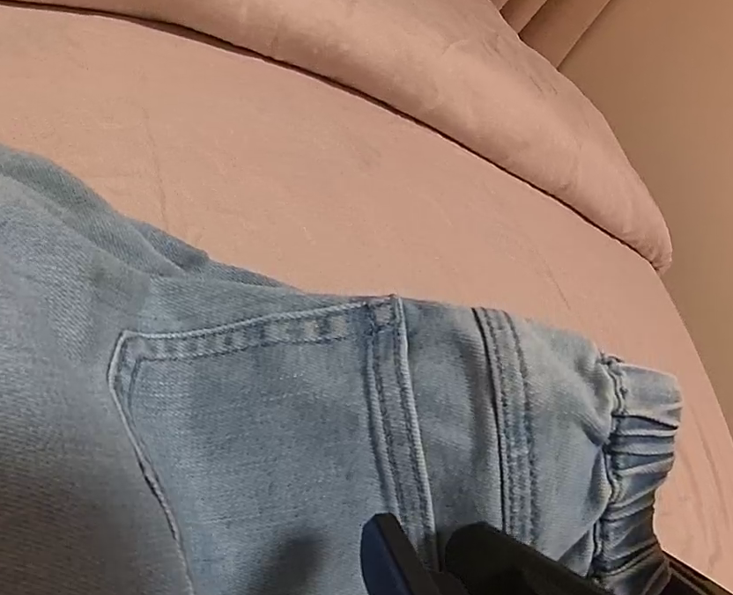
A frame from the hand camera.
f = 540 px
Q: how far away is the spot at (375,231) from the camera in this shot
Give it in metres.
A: About 0.35 m
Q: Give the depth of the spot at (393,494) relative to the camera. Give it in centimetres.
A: About 15 cm
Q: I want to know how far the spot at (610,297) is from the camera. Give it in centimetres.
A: About 60 cm
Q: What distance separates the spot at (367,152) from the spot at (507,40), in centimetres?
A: About 62 cm
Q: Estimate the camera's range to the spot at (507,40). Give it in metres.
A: About 0.86 m
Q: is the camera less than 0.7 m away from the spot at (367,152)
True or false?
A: True
